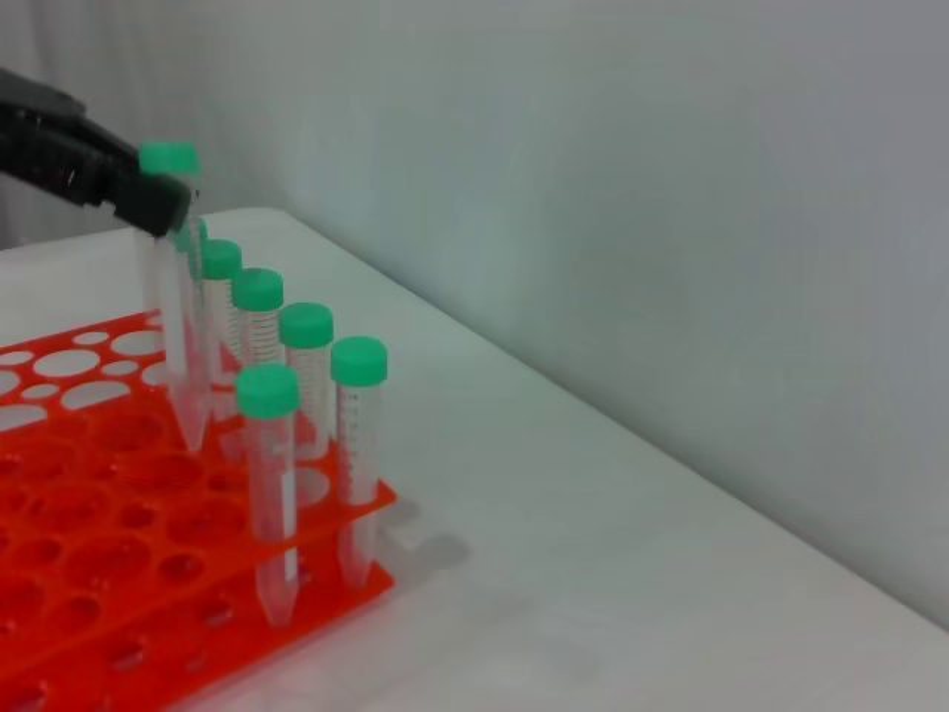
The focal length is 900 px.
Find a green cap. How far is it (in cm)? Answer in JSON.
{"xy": [361, 356], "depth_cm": 31.3}
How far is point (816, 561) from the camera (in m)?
0.414
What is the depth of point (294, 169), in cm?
71.7
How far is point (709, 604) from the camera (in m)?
0.383
